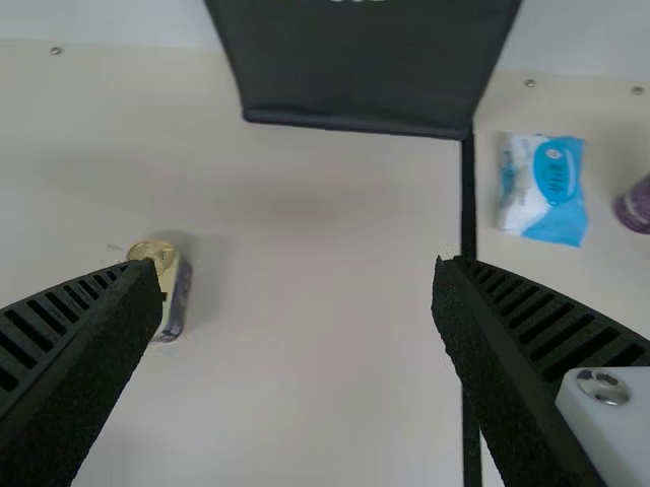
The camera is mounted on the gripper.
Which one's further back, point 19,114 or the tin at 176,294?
point 19,114
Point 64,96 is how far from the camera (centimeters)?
56 centimeters
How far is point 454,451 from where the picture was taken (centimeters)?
38 centimeters
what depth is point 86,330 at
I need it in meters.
0.08 meters
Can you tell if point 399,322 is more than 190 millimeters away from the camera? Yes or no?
yes
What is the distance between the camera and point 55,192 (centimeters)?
50 centimeters
